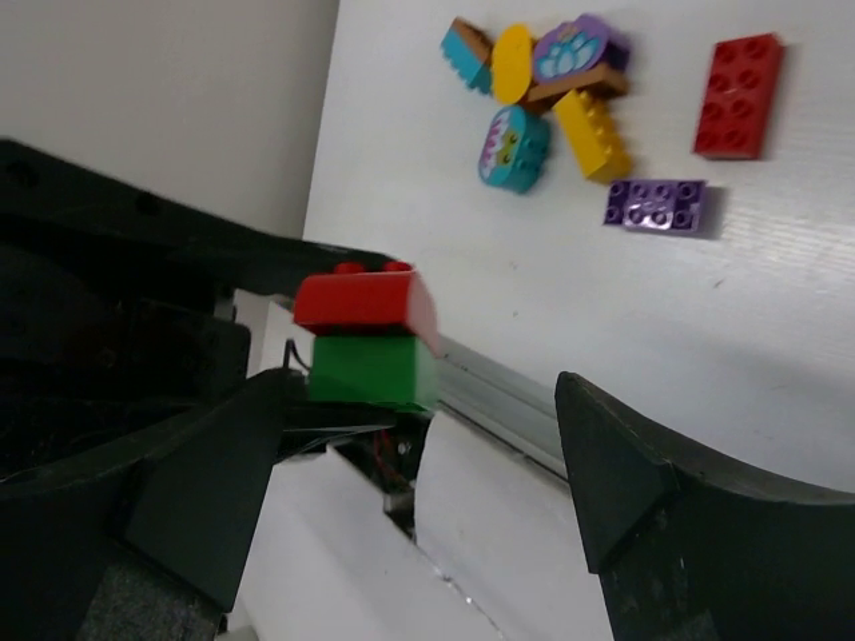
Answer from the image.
1. Suppose the yellow brick @ (583, 116) gets bumped leftward in the photo. Does that move it toward the centre?
Yes.
2. Would nudging the yellow brick @ (583, 116) leftward in the camera's view give it more room from the green brick @ (378, 370)?
No.
3. With focus locked on the yellow brick @ (583, 116), does the green brick @ (378, 370) sit behind the focus or in front of the focus?
In front of the focus.
4. To make more packing room between the gripper and the purple brick @ (663, 206), which direction should the purple brick @ (663, 206) be pushed, as seen from the camera, right or left?
Right.
5. After rotating the image 180 degrees, does the purple brick @ (663, 206) appear to the left of the green brick @ (378, 370)?
Yes.
